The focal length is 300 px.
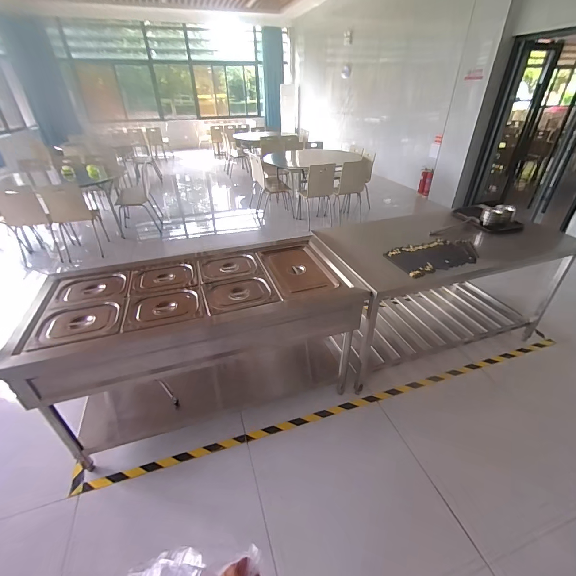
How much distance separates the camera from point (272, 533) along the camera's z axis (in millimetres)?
1305

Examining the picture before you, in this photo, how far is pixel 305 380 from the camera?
88.89 inches

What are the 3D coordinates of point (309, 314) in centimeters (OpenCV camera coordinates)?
(11.2, 14.2, 159.8)

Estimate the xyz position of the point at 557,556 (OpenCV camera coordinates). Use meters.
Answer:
(1.140, 1.134, 1.272)

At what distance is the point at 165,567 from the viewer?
1.951 feet

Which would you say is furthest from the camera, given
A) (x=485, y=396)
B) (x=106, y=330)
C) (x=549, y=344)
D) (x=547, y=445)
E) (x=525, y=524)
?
(x=549, y=344)

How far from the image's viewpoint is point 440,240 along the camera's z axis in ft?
5.894

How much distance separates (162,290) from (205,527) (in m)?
1.130

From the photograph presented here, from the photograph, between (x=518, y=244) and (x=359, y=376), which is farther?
(x=518, y=244)

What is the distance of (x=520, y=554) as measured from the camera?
4.360 ft

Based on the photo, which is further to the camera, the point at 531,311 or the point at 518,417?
the point at 531,311

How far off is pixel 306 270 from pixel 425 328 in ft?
3.437

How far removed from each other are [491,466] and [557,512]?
0.285 meters

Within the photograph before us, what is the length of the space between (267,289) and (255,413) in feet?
2.407

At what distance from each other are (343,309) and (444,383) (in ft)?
3.044

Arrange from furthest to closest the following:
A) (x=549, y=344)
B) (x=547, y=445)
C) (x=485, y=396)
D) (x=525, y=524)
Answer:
(x=549, y=344) > (x=485, y=396) > (x=547, y=445) > (x=525, y=524)

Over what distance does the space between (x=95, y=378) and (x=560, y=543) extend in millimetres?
2098

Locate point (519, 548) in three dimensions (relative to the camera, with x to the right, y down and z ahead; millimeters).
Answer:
(1029, 1159, 1340)

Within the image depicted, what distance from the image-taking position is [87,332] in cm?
120.5

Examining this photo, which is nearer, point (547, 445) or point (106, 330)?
point (106, 330)

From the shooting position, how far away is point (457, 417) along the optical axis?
5.835 ft

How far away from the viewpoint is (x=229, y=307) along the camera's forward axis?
4.590ft

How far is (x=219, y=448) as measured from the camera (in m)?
1.590
